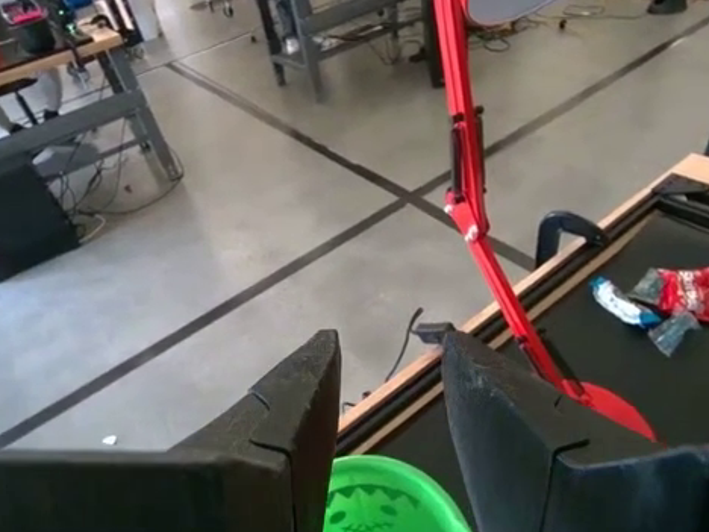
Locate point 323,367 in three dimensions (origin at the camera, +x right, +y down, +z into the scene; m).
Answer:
(-0.005, 0.017, 0.083)

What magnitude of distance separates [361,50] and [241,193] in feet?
6.905

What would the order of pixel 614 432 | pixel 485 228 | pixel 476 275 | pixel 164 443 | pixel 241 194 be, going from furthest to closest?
pixel 241 194 > pixel 476 275 > pixel 164 443 > pixel 485 228 > pixel 614 432

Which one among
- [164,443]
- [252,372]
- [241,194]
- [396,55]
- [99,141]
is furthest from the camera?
[396,55]

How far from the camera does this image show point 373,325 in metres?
1.862

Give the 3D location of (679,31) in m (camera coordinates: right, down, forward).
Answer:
(2.285, -1.652, 3.440)

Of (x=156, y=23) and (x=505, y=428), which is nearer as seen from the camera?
(x=505, y=428)

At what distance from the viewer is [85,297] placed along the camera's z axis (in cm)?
230.6

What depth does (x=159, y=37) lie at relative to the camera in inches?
217.62

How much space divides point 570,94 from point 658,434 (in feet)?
9.689

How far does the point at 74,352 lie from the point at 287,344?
93.7 centimetres

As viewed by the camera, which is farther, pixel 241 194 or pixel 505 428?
pixel 241 194

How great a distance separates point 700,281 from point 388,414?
0.432m

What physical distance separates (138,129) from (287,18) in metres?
1.389

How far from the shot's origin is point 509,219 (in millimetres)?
2202

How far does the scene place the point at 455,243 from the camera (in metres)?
2.139

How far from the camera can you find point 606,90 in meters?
2.968

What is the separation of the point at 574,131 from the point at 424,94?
109.9cm

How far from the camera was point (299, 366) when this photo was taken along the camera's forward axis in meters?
0.083

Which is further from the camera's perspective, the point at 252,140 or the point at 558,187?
the point at 252,140

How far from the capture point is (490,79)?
3350mm

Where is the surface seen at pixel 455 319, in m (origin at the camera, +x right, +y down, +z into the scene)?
(0.370, 0.196, 1.810)

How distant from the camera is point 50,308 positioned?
7.525 feet
